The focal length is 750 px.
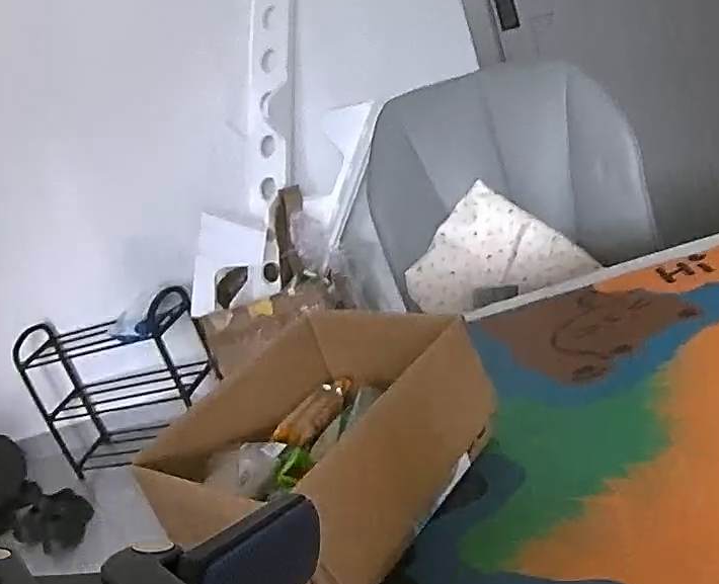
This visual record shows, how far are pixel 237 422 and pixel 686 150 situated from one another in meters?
1.956

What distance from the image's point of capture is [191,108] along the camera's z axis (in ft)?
7.130

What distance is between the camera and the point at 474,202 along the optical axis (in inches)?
50.76

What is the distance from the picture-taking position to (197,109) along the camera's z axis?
85.63 inches

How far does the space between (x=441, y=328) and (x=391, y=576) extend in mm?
177

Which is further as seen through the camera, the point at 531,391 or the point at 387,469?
the point at 531,391

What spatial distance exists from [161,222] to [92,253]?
0.274 m

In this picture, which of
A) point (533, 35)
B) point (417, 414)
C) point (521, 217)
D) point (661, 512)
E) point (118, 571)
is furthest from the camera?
point (533, 35)

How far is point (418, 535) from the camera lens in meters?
0.484

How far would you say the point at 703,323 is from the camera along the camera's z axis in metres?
0.594

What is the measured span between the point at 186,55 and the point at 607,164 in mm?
1380

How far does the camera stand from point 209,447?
542 millimetres

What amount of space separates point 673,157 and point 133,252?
1.705 meters

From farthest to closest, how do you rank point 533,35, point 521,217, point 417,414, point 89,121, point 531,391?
point 89,121 > point 533,35 > point 521,217 > point 531,391 > point 417,414

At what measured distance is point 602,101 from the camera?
1.216 meters

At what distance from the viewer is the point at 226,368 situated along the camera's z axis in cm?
210.4

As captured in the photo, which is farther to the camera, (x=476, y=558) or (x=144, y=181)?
(x=144, y=181)

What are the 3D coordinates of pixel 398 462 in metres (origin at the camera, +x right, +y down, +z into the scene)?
(0.022, 0.104, 0.459)

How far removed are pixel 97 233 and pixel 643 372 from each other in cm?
208.7

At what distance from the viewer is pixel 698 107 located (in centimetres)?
206.2

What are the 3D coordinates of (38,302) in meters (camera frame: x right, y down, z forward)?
(-1.117, 0.025, 2.447)

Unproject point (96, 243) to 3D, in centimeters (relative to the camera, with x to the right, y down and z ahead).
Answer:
(-85.9, -15.7, 234.7)

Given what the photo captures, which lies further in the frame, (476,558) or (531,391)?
(531,391)
